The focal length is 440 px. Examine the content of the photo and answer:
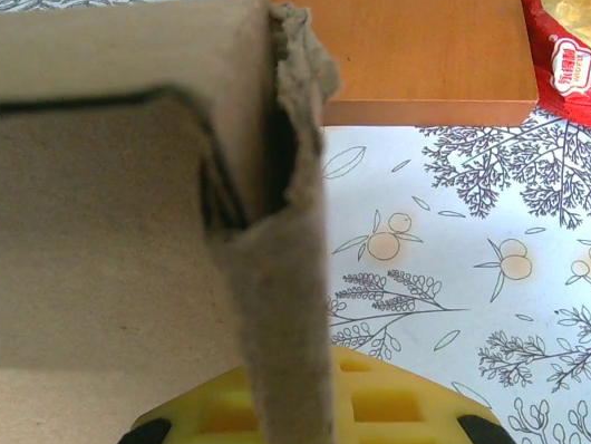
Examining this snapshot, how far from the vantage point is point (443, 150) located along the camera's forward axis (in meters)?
0.170

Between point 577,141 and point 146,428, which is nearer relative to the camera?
point 146,428

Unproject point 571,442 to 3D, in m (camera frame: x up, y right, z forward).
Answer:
(-0.070, 0.087, 0.137)

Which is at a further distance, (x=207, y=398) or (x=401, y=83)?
(x=401, y=83)

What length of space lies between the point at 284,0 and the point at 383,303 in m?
0.127

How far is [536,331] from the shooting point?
0.483 ft

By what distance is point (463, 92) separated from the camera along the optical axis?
0.157 meters

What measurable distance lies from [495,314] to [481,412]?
95 millimetres

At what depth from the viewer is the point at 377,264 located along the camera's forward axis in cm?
15.8

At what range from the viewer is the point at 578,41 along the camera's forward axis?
0.506 ft

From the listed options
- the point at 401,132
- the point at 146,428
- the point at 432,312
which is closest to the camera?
the point at 146,428

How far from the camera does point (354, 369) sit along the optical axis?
81mm

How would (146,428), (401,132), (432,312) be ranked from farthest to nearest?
1. (401,132)
2. (432,312)
3. (146,428)

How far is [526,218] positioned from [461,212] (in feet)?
0.080

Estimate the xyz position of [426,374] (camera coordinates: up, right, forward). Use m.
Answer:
(-0.051, 0.044, 0.146)

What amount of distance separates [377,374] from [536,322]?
99mm

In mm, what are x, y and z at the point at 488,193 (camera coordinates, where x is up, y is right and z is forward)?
(11, 74, 163)

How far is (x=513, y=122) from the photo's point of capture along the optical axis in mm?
167

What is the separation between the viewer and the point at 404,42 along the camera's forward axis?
0.544ft

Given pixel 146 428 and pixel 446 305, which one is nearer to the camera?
pixel 146 428

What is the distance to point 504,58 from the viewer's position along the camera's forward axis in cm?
16.0

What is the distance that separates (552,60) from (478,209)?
0.061 meters

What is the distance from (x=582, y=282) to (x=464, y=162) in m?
0.060
